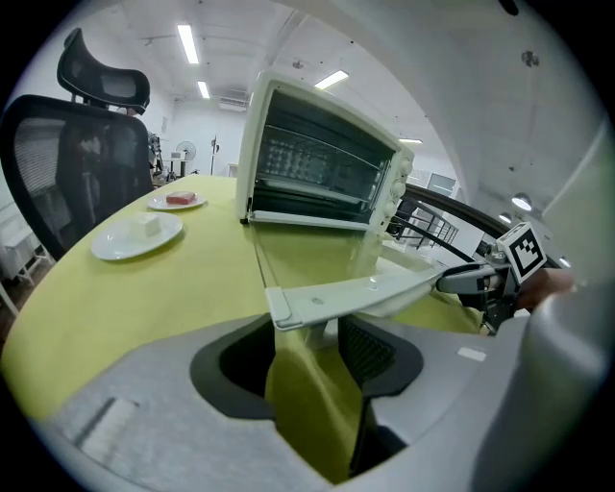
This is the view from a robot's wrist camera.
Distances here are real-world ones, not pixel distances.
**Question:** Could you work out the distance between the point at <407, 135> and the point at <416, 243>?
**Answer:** 3.704 m

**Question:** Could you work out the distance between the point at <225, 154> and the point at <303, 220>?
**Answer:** 5.914 m

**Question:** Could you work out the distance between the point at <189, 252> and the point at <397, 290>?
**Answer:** 0.251 m

